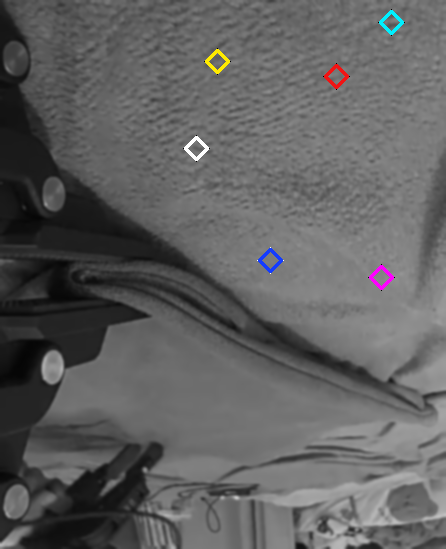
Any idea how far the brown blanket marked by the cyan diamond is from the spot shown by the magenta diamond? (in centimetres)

Approximately 9.4 centimetres

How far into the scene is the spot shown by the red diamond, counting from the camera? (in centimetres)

Approximately 7.5 centimetres

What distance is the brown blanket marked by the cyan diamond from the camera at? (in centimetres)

Approximately 6.2 centimetres

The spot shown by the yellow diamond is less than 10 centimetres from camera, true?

Yes

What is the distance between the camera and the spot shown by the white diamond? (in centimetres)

Approximately 9.3 centimetres

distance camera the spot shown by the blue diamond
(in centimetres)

Approximately 13.4 centimetres

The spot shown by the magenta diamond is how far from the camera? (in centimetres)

Approximately 14.1 centimetres

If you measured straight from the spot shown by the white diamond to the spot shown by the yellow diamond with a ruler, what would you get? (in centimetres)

Approximately 2.3 centimetres

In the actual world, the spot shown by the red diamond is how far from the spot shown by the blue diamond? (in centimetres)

Approximately 6.8 centimetres

